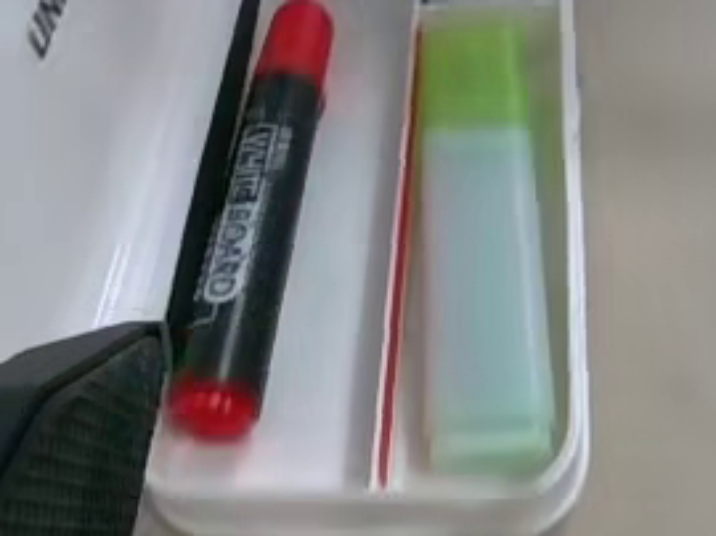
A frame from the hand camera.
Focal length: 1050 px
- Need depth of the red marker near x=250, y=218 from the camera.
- Looks like 21.8 cm.
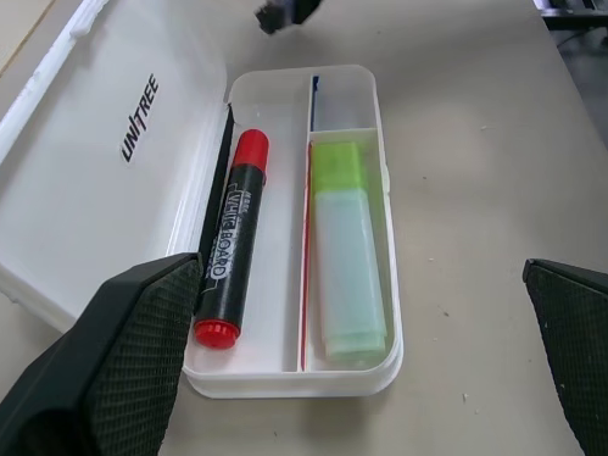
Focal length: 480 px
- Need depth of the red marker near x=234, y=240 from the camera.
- Looks like 20.2 cm.
